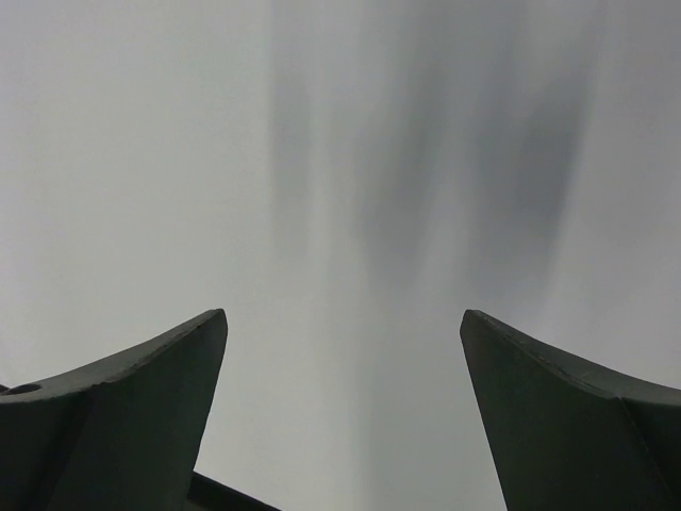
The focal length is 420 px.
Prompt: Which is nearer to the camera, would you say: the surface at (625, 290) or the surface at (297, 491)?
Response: Pretty sure it's the surface at (625, 290).

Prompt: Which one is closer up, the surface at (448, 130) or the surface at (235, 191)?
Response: The surface at (448, 130), I think.

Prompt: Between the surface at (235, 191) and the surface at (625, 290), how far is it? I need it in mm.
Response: Just about 233 mm.

